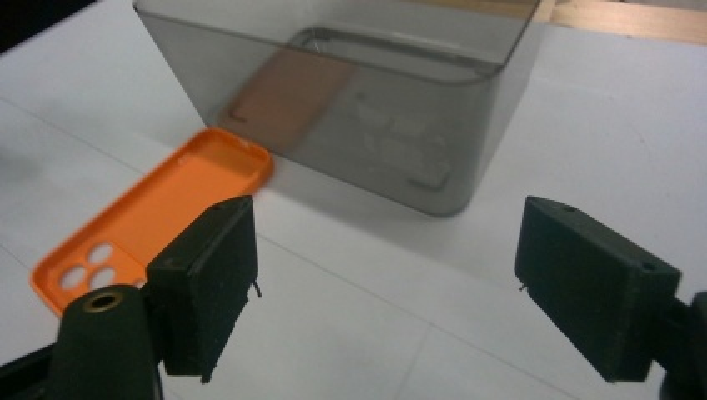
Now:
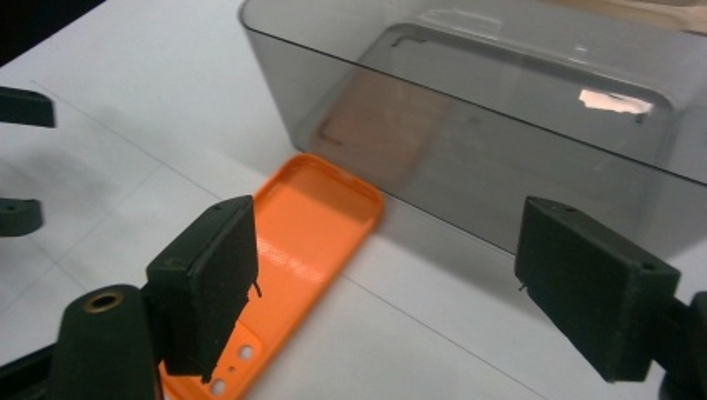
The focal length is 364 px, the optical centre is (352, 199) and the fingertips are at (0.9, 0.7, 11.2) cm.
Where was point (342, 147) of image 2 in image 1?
[246, 123]
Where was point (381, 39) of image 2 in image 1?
[293, 40]
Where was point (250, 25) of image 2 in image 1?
[142, 8]
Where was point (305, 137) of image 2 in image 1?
[215, 116]
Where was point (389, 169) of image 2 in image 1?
[282, 136]
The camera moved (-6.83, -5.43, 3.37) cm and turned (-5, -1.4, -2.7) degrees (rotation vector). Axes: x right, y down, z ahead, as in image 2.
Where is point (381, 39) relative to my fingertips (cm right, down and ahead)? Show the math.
In image 1: (293, 40)
Lens distortion: small
Without the rotation = (293, 40) rotated by (5, 1.4, 2.7) degrees = (308, -1)
Parallax in x = 308 - 381 = -73 px
Pixels from centre = 308 - 352 = -44 px
Depth = (focal length · move right - pixels from centre · move ahead) / parallax = (364 · (-6.83) - (-44) · 3.37) / (-73) = (-2486.12 - (-148.28)) / (-73) = -2337.84 / (-73) = 32.0 cm
Right of the camera = (x - centre x) · depth / focal length = (381 - 352) · 32.0 / 364 = 2.5 cm
Down from the camera = (y - centre y) · depth / focal length = (39 - 199) · 32.0 / 364 = -14.1 cm
Offset = (right, down, depth) - fingertips = (2.5, -14.1, 32.0) - (0.9, 0.7, 11.2) = (1.6, -14.8, 20.8) cm
Between the fingers? no
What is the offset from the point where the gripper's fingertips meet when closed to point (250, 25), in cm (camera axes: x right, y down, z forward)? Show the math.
In image 1: (142, 8)
Lens distortion: small
Without the rotation = (142, 8) rotated by (5, 1.4, 2.7) degrees = (153, -42)
Parallax in x = 153 - 250 = -97 px
Pixels from centre = 153 - 352 = -199 px
Depth = (focal length · move right - pixels from centre · move ahead) / parallax = (364 · (-6.83) - (-199) · 3.37) / (-97) = (-2486.12 - (-670.63)) / (-97) = -1815.49 / (-97) = 18.7 cm
Right of the camera = (x - centre x) · depth / focal length = (250 - 352) · 18.7 / 364 = -5.2 cm
Down from the camera = (y - centre y) · depth / focal length = (25 - 199) · 18.7 / 364 = -8.9 cm
Offset = (right, down, depth) - fingertips = (-5.2, -8.9, 18.7) - (0.9, 0.7, 11.2) = (-6.1, -9.6, 7.5) cm
Between the fingers? no
